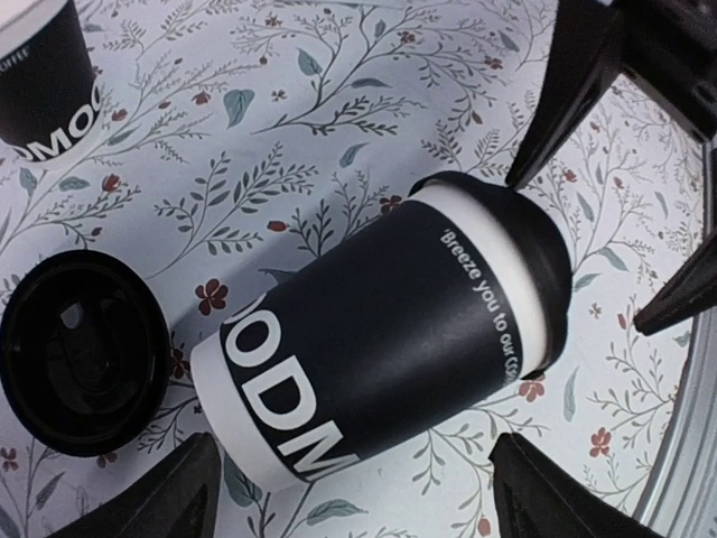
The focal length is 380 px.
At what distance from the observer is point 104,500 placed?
0.414 feet

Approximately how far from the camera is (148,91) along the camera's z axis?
209mm

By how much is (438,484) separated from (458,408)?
0.229 feet

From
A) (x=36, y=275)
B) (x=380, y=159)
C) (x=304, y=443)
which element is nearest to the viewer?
(x=304, y=443)

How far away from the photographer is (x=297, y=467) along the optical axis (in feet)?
0.330

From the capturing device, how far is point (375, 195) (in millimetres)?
206

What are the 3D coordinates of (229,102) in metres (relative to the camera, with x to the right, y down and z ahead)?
(-0.078, -0.100, 0.214)

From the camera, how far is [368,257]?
0.372 feet

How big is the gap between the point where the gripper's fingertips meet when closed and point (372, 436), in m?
0.011

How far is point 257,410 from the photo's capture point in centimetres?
9.8

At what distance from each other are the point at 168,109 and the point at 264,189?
90 mm

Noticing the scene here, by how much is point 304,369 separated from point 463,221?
0.063 meters

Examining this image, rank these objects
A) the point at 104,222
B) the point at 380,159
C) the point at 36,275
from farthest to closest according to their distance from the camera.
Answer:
1. the point at 380,159
2. the point at 104,222
3. the point at 36,275

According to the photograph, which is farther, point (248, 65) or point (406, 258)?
point (248, 65)

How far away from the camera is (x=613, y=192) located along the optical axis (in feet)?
0.807

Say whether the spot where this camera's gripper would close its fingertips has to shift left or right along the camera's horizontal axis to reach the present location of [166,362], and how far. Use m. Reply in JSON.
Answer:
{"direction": "left", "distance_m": 0.077}

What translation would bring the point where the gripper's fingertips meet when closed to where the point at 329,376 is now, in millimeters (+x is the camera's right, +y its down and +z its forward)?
(-7, -22, 6)

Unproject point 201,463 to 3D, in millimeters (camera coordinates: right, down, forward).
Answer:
(-39, 50, 81)

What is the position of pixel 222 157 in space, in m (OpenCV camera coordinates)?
(-0.074, -0.059, 0.199)

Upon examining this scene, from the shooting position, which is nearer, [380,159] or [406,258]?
[406,258]

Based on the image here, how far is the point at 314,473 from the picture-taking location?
0.343 ft

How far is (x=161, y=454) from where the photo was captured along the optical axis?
141 mm

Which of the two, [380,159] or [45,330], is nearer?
[45,330]

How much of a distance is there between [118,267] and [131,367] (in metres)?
0.045

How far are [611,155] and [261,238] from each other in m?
0.283

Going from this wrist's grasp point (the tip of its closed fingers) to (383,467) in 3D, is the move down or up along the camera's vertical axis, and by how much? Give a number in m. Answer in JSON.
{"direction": "down", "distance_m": 0.040}

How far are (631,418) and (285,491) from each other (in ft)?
0.676
